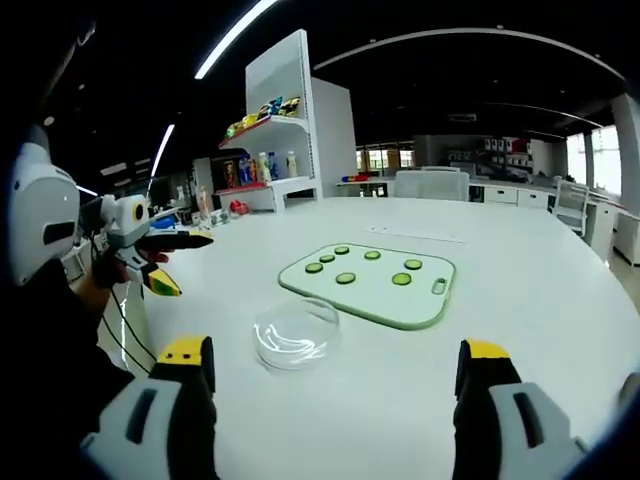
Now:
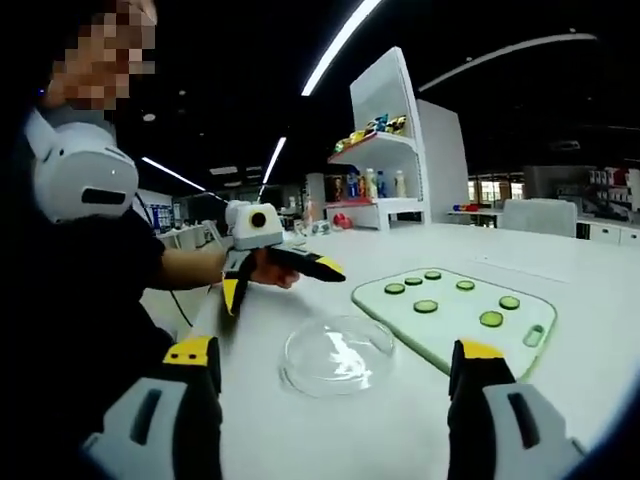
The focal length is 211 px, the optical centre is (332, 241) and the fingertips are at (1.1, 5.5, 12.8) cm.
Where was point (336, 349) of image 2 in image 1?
[293, 328]
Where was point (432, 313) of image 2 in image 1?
[352, 283]
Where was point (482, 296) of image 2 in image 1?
[389, 262]
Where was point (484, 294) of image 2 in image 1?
[390, 260]
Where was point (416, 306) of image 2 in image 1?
[337, 279]
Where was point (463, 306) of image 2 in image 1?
[375, 273]
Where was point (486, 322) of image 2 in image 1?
[398, 282]
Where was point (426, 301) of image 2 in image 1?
[344, 274]
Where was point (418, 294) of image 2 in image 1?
[335, 269]
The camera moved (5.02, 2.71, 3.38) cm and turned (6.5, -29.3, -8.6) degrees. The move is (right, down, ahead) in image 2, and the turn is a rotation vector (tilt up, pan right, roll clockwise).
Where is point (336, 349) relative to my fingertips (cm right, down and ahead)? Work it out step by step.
In image 1: (293, 328)
Lens distortion: too large to triangulate
Depth ≈ 19.8 cm
Right of the camera ≈ 0.4 cm
Down from the camera ≈ 11.2 cm
From the fingertips = (right, down, depth) - fingertips = (0.4, 11.2, 19.8) - (1.1, 5.5, 12.8) = (-0.7, 5.7, 7.0) cm
Would closing now pinch that exact spot? no
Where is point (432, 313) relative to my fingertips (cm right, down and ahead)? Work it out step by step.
In image 1: (352, 283)
Lens distortion: too large to triangulate
Depth ≈ 23.1 cm
Right of the camera ≈ 12.5 cm
Down from the camera ≈ 9.0 cm
From the fingertips = (right, down, depth) - fingertips = (12.5, 9.0, 23.1) - (1.1, 5.5, 12.8) = (11.4, 3.5, 10.3) cm
Would closing now pinch that exact spot? no
